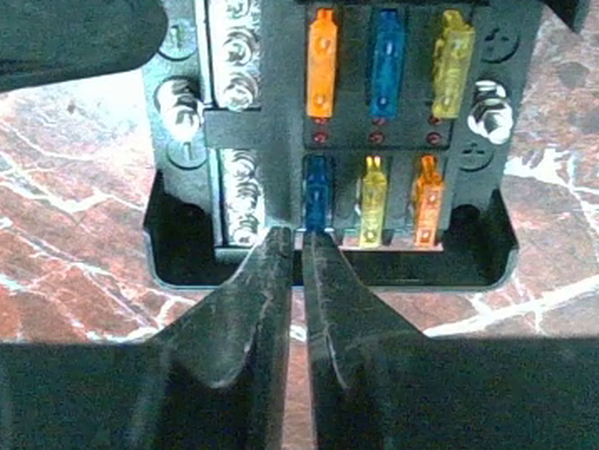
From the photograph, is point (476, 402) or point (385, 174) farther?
point (385, 174)

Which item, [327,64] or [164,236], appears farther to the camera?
[164,236]

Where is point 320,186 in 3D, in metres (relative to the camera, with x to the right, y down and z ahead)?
(0.005, -0.009, 0.145)

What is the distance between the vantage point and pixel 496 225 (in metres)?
0.161

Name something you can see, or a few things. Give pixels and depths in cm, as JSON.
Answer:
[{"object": "fuse box", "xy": [340, 89], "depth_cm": 13.3}]

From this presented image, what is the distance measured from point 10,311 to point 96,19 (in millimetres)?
142

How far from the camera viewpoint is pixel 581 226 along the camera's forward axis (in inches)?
7.56

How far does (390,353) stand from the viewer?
3.5 centimetres

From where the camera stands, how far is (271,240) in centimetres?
13.4

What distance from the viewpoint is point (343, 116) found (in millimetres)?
137

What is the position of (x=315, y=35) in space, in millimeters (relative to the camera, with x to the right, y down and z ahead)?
(3, -35, 120)

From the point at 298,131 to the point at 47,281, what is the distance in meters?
0.111

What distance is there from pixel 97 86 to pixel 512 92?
0.328 ft

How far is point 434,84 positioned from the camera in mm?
129

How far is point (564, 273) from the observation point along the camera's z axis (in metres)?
0.205

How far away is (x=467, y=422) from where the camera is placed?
0.032 metres

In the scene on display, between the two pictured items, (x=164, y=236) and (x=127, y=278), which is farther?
(x=127, y=278)
